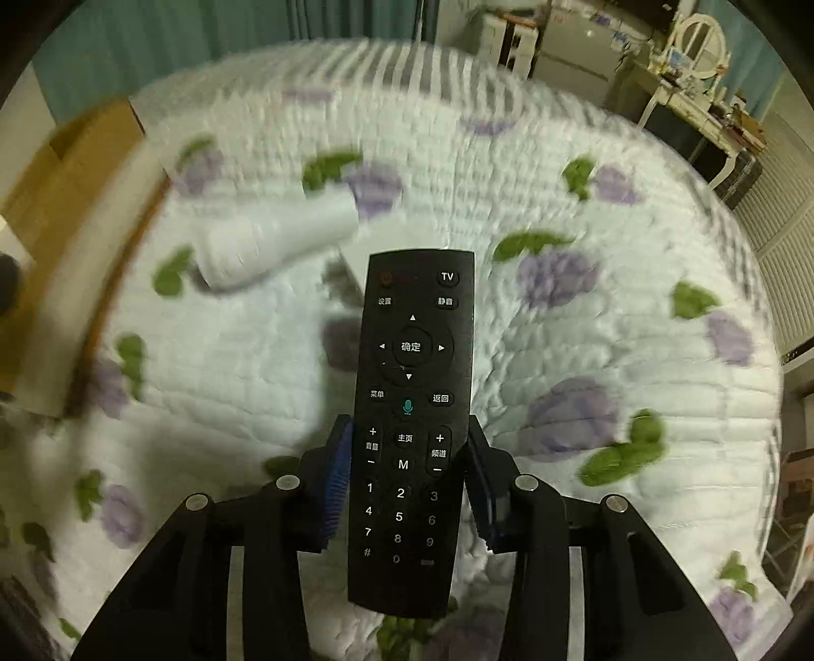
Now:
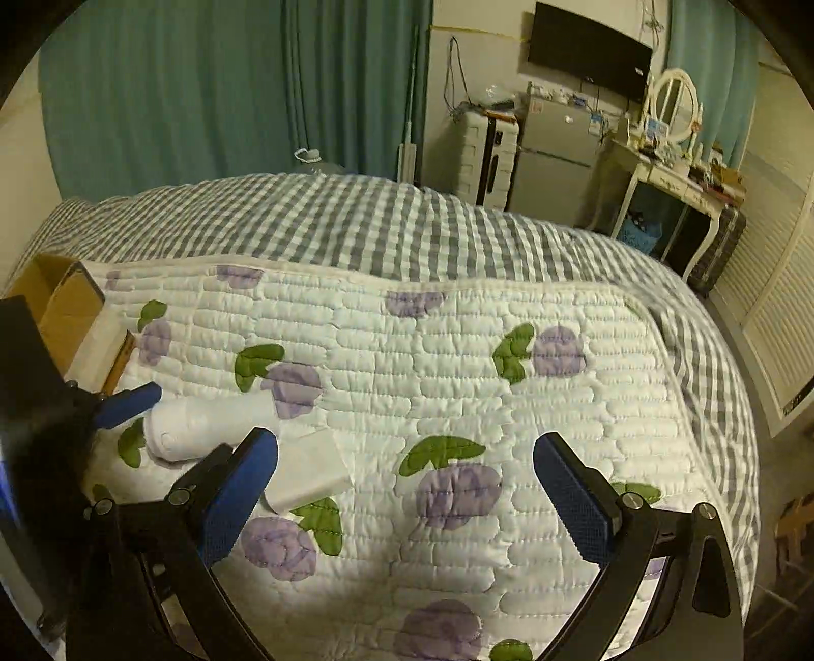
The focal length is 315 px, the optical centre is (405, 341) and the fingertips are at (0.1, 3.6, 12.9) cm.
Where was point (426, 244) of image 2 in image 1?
[484, 92]
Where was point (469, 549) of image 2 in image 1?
[581, 325]
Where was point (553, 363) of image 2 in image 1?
[613, 192]
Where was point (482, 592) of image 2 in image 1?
[601, 367]
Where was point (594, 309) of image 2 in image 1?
[643, 159]
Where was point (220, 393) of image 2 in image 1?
[285, 204]
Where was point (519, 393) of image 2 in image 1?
[588, 209]
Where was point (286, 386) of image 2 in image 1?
[362, 187]
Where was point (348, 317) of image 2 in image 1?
[427, 127]
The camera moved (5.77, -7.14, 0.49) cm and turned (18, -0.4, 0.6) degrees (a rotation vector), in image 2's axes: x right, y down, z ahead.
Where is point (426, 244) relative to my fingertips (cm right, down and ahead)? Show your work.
Match in image 1: (484, 92)
Lens distortion: too large to triangulate
Depth by eye ~ 28.3 cm
Right of the camera ~ 1.9 cm
Down from the camera ~ -9.0 cm
From the fingertips = (right, down, depth) - fingertips = (1.9, -9.0, 28.3) - (0.1, 3.6, 12.9) = (1.8, -12.6, 15.4) cm
If I closed now, would that point be between the fingertips? no
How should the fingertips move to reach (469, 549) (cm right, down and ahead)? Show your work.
Match in image 1: (581, 325)
Lens distortion: too large to triangulate
Depth by eye ~ 13.2 cm
Right of the camera ~ 3.2 cm
Down from the camera ~ 10.6 cm
From the fingertips = (right, down, depth) - fingertips = (3.2, 10.6, 13.2) - (0.1, 3.6, 12.9) = (3.1, 7.0, 0.3) cm
If I closed now, would that point be between the fingertips? no
